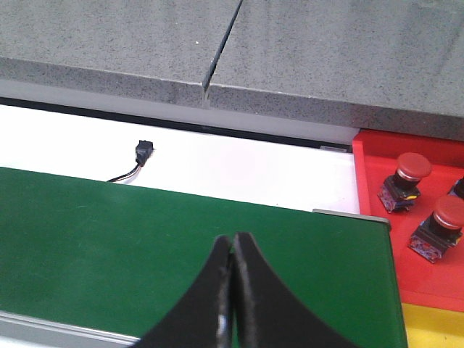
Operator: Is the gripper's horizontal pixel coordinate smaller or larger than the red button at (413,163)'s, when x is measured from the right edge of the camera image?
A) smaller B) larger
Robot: B
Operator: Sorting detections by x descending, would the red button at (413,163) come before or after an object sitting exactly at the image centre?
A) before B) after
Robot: A
